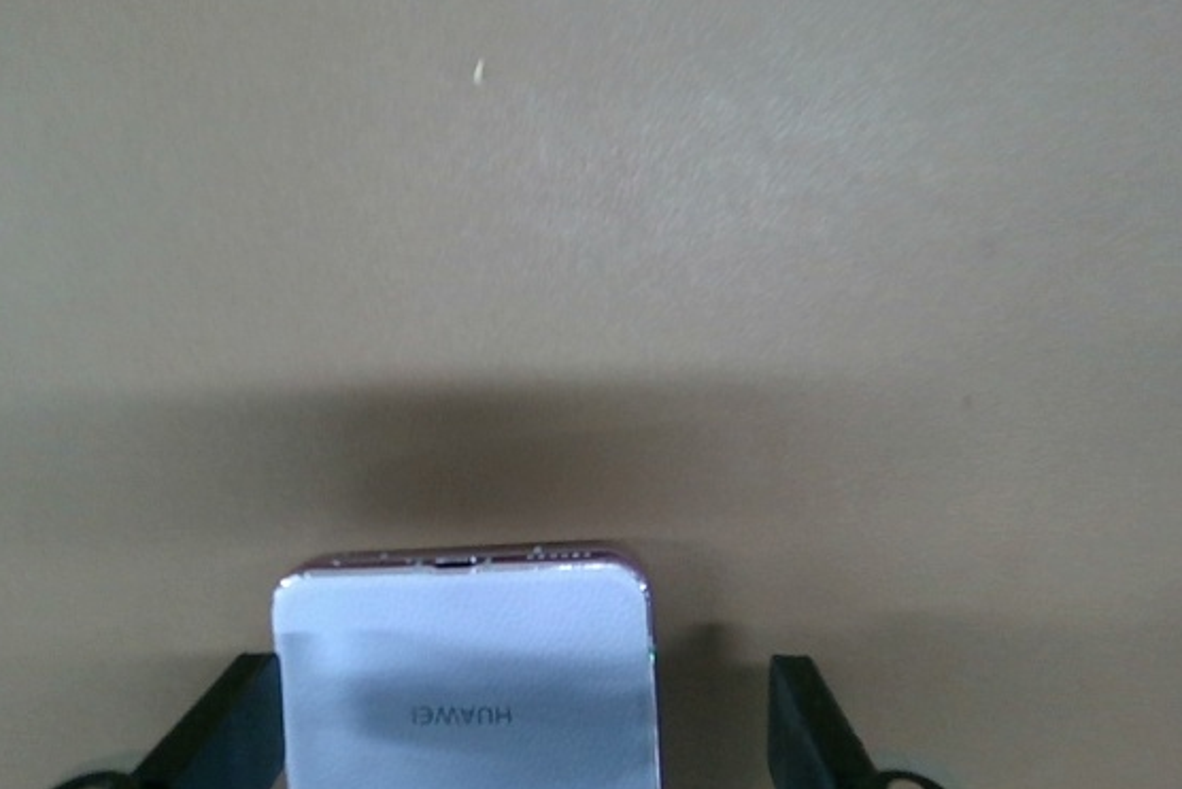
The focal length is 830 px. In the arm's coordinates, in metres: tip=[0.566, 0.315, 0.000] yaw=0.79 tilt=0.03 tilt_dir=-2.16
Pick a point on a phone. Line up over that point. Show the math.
Phone: at (470, 687)
Spot straight below the gripper: (526, 673)
Error right in the picture ~ -0.010 m
Error up in the picture ~ 0.001 m
Picture right, in the arm's axes = (cos(yaw), sin(yaw)) = (cos(0.79), sin(0.79)) = (0.704, 0.710)
Picture up, in the arm's axes = (-sin(yaw), cos(yaw)) = (-0.710, 0.704)
Move = error right * picture right + error up * picture up = -0.010 * (0.704, 0.710) + 0.001 * (-0.710, 0.704) = (-0.008, -0.006) m
Target = tip + move = (0.566, 0.315) + (-0.008, -0.006) = (0.558, 0.309) m
Length of the move = sqrt((-0.008)**2 + (-0.006)**2) = 0.010 m
Lined up to begin with (within 0.02 m)? 0.010 < 0.02, so yes
